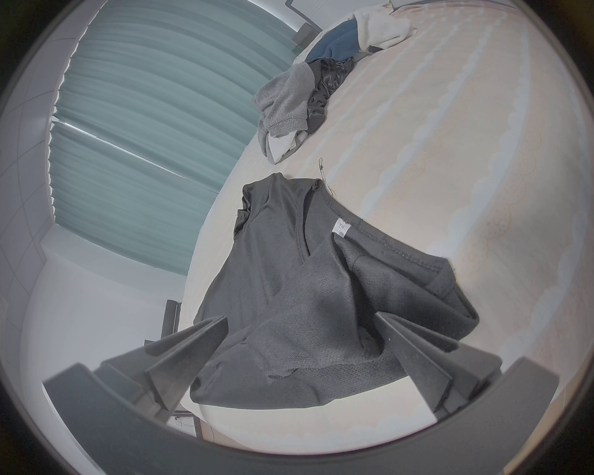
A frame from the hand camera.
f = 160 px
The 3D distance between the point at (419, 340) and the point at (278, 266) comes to 17 centimeters.
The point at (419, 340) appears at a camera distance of 5 centimeters.
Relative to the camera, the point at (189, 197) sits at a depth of 145 centimeters.
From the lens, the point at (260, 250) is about 26 centimeters away.
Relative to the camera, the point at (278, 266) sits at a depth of 21 centimeters.
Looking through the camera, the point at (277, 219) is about 25 centimeters away.
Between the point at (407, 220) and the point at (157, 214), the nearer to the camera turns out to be the point at (407, 220).
